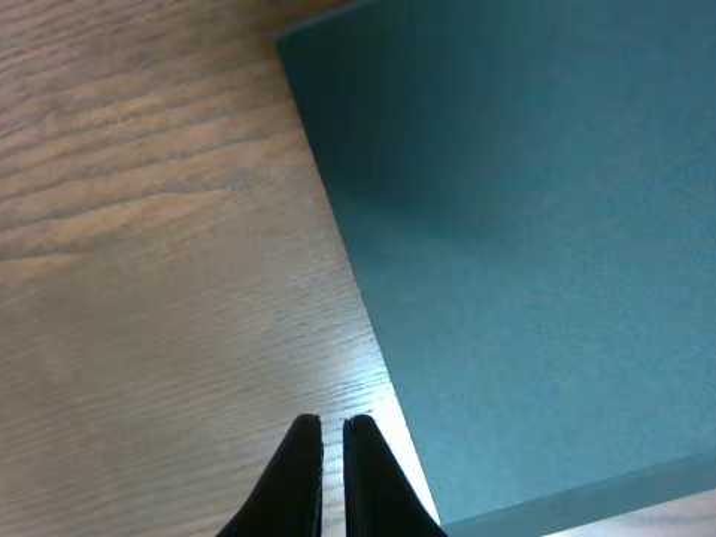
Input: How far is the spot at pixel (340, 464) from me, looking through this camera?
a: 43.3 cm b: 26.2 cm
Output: b
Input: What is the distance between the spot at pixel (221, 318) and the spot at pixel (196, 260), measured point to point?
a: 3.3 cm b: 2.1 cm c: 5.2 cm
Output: a
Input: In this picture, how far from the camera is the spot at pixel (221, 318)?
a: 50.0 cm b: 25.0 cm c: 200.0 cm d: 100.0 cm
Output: b
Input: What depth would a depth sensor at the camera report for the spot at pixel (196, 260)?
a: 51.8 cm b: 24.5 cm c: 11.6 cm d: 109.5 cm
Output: b
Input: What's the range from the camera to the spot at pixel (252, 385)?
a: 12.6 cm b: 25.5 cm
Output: b
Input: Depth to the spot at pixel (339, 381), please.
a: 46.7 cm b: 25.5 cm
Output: b
